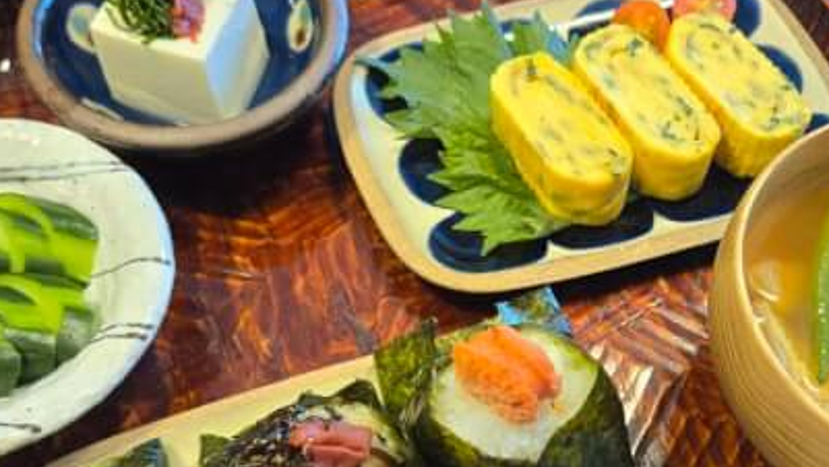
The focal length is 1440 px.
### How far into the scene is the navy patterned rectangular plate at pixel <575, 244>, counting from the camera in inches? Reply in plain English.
16.7 inches or so.

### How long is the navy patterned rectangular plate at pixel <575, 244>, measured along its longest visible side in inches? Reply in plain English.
It measures roughly 5.7 inches.

